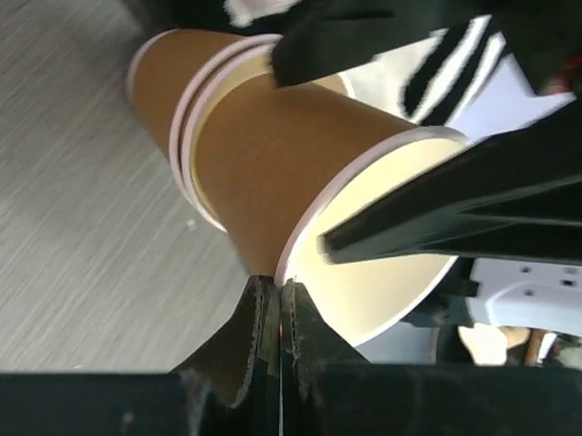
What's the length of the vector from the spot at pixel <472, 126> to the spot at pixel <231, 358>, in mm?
667 mm.

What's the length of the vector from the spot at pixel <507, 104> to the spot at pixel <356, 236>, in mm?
594 mm.

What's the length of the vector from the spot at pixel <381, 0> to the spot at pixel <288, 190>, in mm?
65 mm.

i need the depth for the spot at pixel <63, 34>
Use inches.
9.4 in.

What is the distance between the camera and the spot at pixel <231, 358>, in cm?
8.3 cm.

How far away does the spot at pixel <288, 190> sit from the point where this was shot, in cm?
14.1 cm.

